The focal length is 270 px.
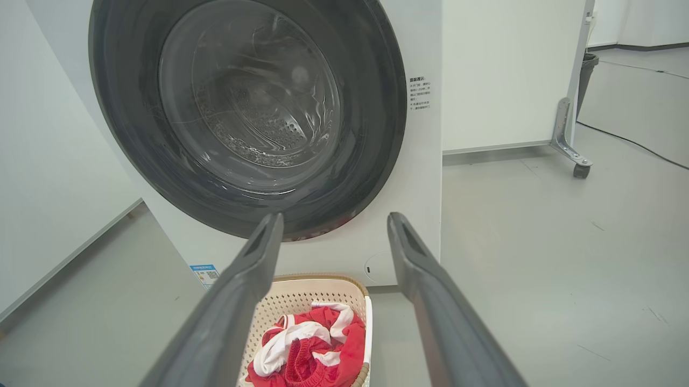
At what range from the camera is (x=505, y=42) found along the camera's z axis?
829 mm

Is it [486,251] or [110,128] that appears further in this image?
[486,251]

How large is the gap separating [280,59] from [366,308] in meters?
0.425

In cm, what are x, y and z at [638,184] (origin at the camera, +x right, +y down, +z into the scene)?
(94.0, -10.1, 81.4)

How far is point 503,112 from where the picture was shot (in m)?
0.947

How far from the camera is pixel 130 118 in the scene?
412 mm

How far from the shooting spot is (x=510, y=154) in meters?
1.116

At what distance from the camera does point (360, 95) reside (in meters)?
0.379

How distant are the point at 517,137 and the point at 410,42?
850 mm

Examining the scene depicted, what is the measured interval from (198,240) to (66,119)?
0.914m

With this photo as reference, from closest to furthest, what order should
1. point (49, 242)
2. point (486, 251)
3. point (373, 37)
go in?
point (373, 37) → point (486, 251) → point (49, 242)

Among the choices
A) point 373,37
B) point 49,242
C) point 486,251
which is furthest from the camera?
point 49,242

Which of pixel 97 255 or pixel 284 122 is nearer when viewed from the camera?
pixel 284 122

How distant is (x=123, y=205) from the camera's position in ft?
3.882

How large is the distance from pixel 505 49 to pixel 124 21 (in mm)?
997

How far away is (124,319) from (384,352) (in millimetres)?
756

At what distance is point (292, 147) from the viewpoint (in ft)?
1.626

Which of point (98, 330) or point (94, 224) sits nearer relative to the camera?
point (98, 330)

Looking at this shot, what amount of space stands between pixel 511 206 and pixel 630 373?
0.518m

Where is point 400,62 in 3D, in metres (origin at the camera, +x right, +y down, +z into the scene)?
(0.073, -0.208, 0.355)

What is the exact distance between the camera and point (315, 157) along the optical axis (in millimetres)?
471

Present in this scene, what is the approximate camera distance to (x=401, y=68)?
14.20 inches

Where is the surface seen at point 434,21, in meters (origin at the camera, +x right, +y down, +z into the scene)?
(0.116, -0.256, 0.342)
